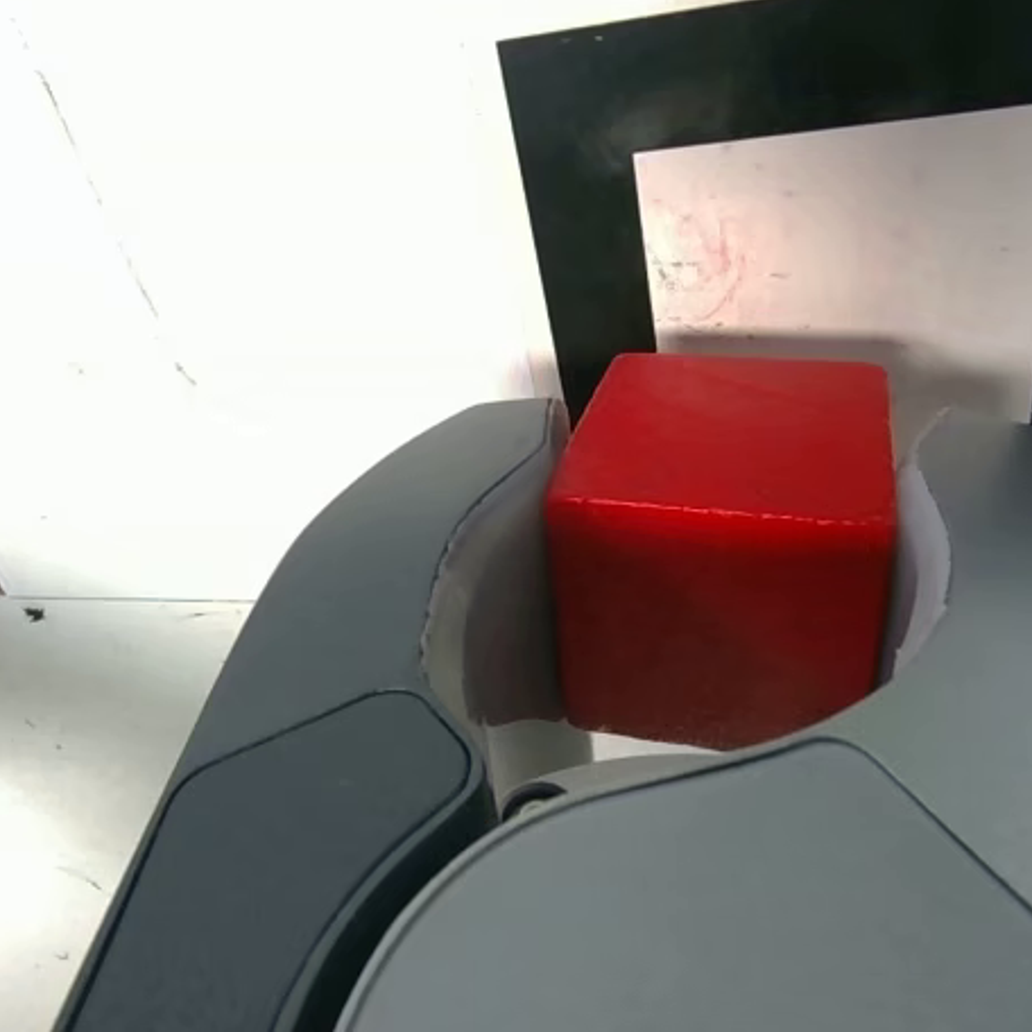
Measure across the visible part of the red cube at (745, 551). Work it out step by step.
True size ≈ 4.0 cm
Edge pixels: (548, 551), (895, 551)
Size in the image = 895 - 548 = 347 px
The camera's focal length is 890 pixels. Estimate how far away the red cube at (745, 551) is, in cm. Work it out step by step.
Depth = focal length · true size / size in the image = 890 · 4.0 / 347 = 10.3 cm
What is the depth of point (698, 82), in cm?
12.8
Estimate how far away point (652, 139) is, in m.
0.133
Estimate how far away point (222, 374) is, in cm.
17.5
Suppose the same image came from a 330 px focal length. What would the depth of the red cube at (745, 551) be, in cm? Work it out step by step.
Depth = focal length · true size / size in the image = 330 · 4.0 / 347 = 3.8 cm
